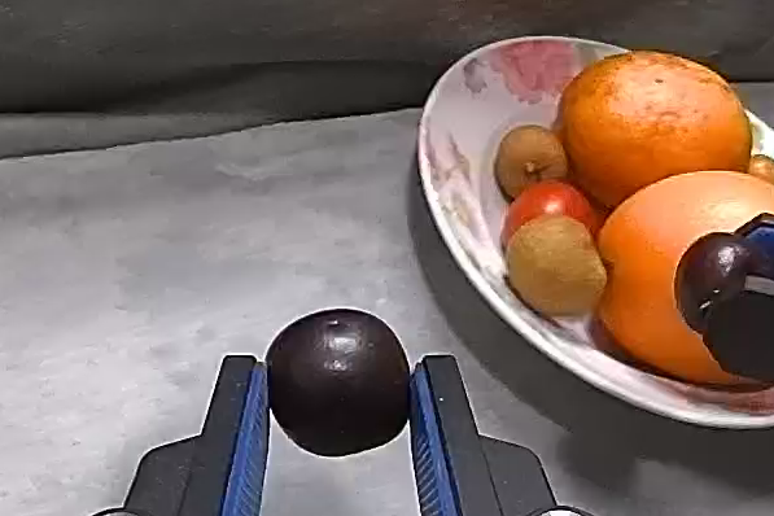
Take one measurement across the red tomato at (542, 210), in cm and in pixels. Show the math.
Actual size ≈ 2.9 cm
Opposite edges: (505, 215), (593, 204)
Apparent size = √((593 − 505)² + (215 − 204)²) = 89 px
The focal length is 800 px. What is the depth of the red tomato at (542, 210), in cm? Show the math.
Depth = focal length × actual size ÷ apparent size = 800 × 2.9 ÷ 89 = 26.1 cm
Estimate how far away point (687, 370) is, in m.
0.21
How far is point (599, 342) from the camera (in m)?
0.23
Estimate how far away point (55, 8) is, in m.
0.22
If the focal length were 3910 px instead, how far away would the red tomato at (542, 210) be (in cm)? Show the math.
Depth = focal length × actual size ÷ apparent size = 3910 × 2.9 ÷ 89 = 127.4 cm
